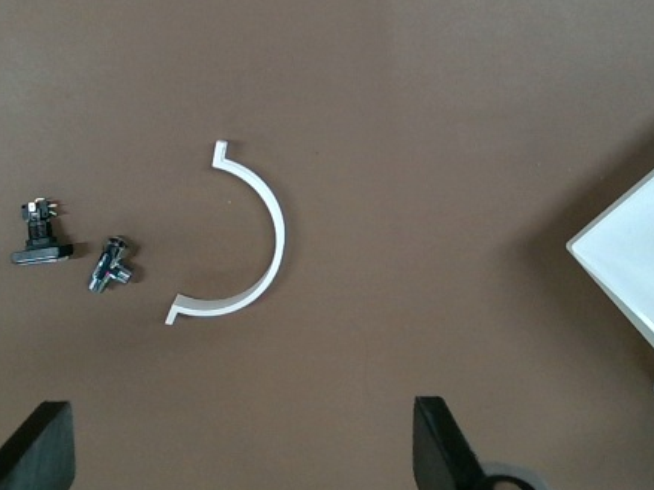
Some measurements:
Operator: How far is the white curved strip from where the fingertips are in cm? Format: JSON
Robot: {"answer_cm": 44.2}
